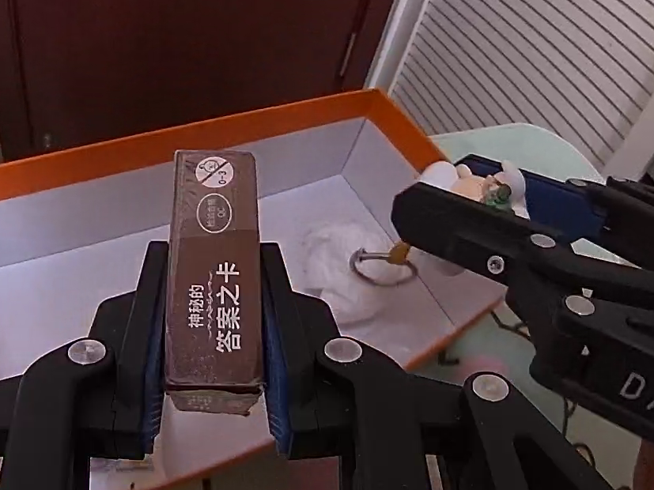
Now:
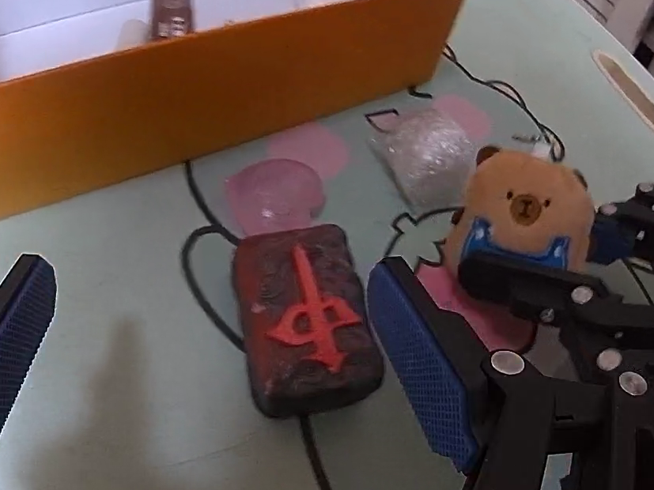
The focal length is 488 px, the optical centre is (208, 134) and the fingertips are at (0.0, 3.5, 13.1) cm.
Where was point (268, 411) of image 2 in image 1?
out of view
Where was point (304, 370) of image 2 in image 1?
out of view
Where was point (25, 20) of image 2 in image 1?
[7, 256]
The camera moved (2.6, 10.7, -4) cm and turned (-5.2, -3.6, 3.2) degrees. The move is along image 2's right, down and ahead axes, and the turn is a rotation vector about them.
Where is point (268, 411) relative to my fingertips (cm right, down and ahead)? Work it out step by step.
Match in image 1: out of view, so can't triangulate
Depth by eye ≈ 12.7 cm
Right of the camera ≈ 1.8 cm
Down from the camera ≈ 8.2 cm
From the fingertips = (right, down, depth) - fingertips = (1.8, 8.2, 12.7) - (0.0, 3.5, 13.1) = (1.8, 4.7, -0.4) cm
If I closed now, would that point be between the fingertips? no
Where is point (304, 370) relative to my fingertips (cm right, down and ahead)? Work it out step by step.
Match in image 1: out of view, so can't triangulate
Depth by eye ≈ 12.3 cm
Right of the camera ≈ 2.7 cm
Down from the camera ≈ 6.6 cm
From the fingertips = (right, down, depth) - fingertips = (2.7, 6.6, 12.3) - (0.0, 3.5, 13.1) = (2.7, 3.1, -0.8) cm
If I closed now, would that point be between the fingertips? no
